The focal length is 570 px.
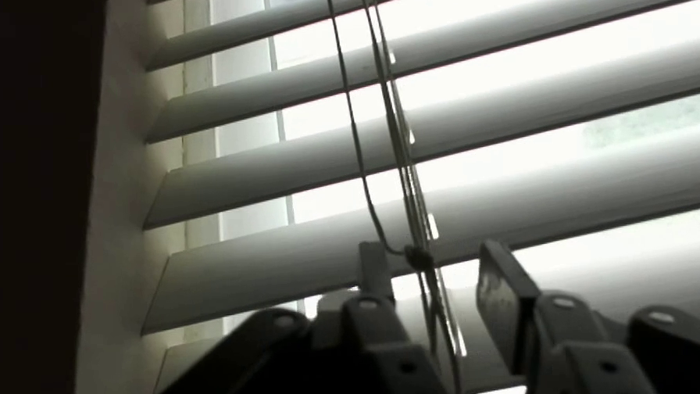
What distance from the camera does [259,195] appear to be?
0.23 m

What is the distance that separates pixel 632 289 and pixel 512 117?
7.8 centimetres

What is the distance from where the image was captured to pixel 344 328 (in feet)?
0.40

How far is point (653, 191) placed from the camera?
205 mm

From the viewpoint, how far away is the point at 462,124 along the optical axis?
234 mm

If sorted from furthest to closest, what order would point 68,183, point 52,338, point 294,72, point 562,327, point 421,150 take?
point 294,72, point 421,150, point 68,183, point 52,338, point 562,327

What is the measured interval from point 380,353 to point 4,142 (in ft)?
0.61

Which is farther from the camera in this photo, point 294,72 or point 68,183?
point 294,72

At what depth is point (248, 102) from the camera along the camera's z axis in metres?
0.26

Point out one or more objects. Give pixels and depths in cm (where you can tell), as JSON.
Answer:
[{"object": "pull cords", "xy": [404, 169]}, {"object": "slack strand", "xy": [352, 123]}, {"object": "window jamb", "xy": [121, 199]}, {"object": "slats", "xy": [266, 174], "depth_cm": 24.1}]

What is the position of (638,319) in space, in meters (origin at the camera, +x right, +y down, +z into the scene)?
(0.061, 0.026, 0.123)

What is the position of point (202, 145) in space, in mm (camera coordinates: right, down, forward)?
(-71, -25, 273)

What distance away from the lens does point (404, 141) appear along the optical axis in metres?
0.23

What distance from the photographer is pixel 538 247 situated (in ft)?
0.70

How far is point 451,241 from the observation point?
0.21 metres

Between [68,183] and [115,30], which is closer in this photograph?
[68,183]

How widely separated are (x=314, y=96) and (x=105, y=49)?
87 millimetres

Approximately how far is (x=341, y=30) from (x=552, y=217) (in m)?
0.13
